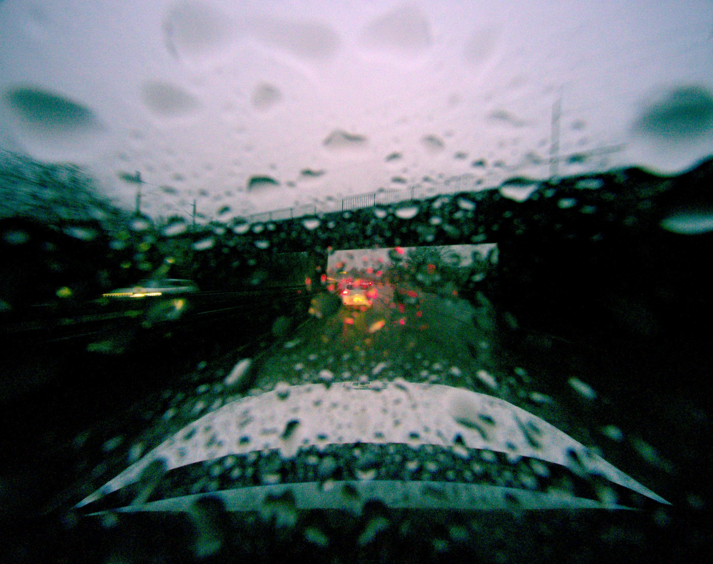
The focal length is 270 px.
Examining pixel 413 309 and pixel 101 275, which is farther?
pixel 101 275

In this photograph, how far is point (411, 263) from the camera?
19.3 meters

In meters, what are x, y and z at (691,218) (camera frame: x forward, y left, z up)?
(9.57, -11.84, 2.20)

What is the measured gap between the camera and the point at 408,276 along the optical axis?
19.3 metres

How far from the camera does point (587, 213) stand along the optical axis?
1215 centimetres

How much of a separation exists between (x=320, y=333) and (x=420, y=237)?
541 inches

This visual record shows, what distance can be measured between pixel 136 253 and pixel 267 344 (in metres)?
29.2

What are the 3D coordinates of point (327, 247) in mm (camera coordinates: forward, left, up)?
(28078, 3560, 3390)

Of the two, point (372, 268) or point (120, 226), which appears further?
point (120, 226)

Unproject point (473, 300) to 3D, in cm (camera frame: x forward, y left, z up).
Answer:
(2320, -973, -167)

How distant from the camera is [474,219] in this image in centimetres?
1490

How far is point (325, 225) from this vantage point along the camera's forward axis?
21009mm

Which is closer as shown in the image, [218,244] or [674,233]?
[674,233]

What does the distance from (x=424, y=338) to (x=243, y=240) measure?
2476 cm

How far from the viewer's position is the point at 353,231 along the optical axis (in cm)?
1956

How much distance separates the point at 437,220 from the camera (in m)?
16.1

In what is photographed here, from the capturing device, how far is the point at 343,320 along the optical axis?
13598 mm

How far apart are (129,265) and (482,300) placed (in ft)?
108

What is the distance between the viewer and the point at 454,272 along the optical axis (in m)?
37.7

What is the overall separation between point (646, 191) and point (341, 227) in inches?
629

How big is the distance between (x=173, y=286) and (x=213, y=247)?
1689 cm

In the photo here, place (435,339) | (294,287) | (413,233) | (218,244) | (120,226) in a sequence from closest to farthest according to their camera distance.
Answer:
(435,339) < (413,233) < (294,287) < (120,226) < (218,244)

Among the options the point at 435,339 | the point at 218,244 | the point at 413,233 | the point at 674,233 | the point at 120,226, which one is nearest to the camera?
the point at 435,339
